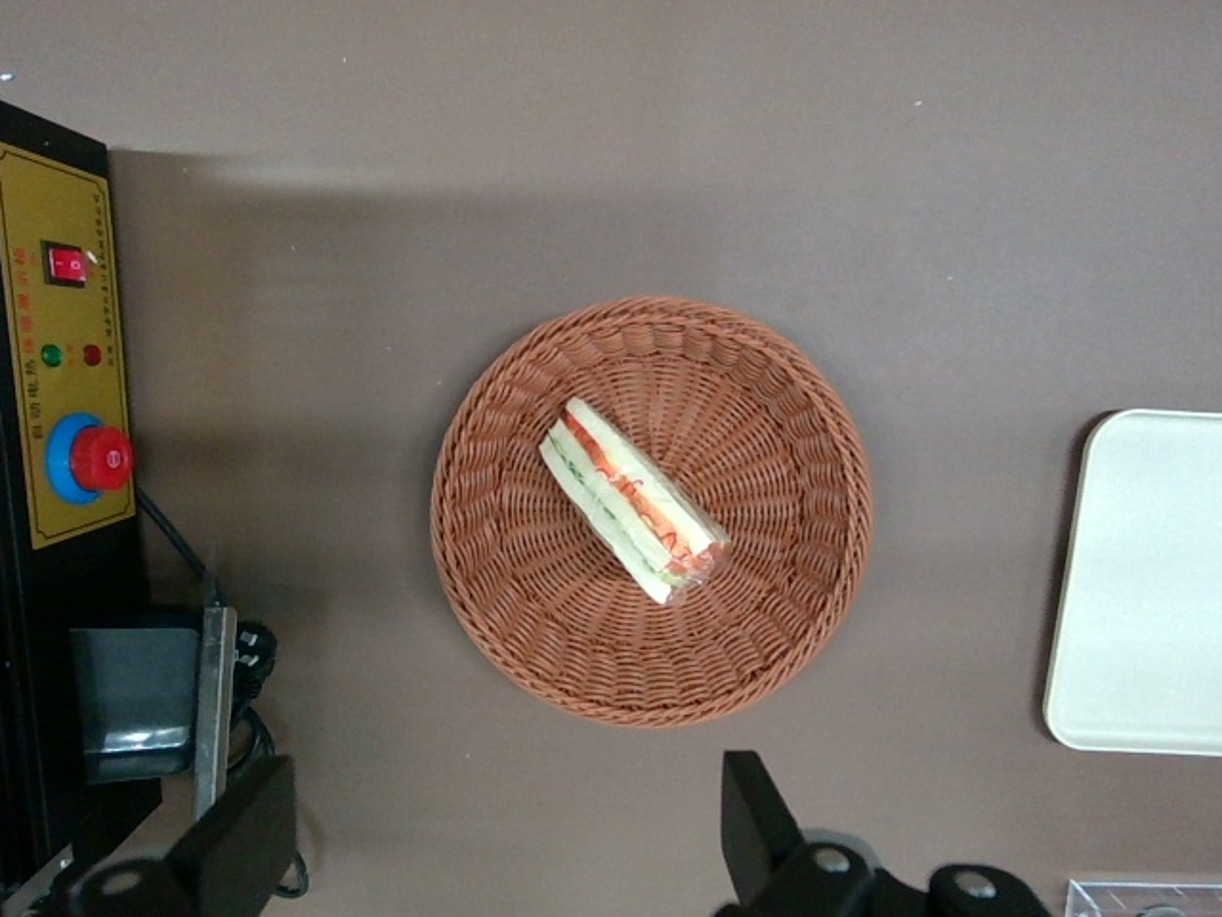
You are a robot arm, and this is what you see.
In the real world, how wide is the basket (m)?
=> 0.29m
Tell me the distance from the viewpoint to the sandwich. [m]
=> 0.44m
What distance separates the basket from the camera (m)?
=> 0.52m
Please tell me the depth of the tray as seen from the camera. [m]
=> 0.56m
